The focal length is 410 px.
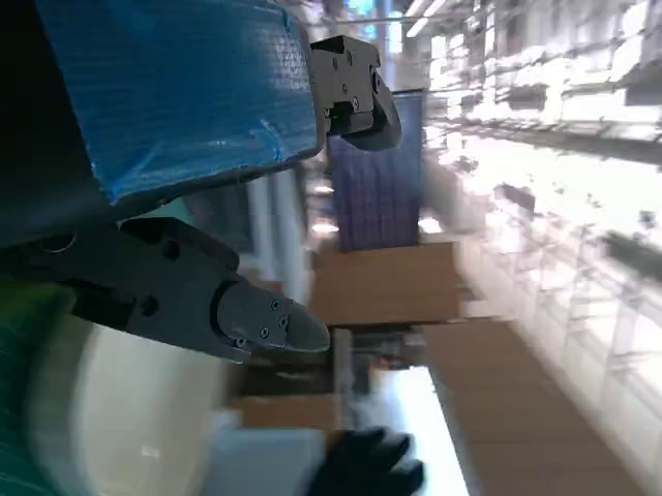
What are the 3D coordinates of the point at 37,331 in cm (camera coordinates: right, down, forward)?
(-19.4, 5.4, 26.6)

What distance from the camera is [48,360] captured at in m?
0.26

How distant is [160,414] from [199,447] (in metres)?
0.06

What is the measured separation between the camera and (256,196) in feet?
4.55

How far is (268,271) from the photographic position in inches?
59.80

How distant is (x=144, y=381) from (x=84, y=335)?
0.17 metres

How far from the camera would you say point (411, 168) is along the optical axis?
1607mm

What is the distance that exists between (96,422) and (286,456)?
2.263 feet

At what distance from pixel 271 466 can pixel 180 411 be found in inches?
22.80

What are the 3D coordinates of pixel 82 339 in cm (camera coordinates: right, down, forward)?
(-15.9, 5.7, 25.9)

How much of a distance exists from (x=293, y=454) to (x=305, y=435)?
0.05m

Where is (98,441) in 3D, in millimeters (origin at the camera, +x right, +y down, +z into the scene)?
(-188, 156, 327)

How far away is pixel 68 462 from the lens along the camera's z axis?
9.57 inches

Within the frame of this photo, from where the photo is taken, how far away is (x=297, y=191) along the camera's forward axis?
4.883 feet

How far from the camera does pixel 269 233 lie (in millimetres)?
1456

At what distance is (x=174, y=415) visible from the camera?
1.418ft

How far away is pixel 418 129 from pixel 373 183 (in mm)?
265

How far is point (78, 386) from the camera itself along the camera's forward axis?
24.3 centimetres
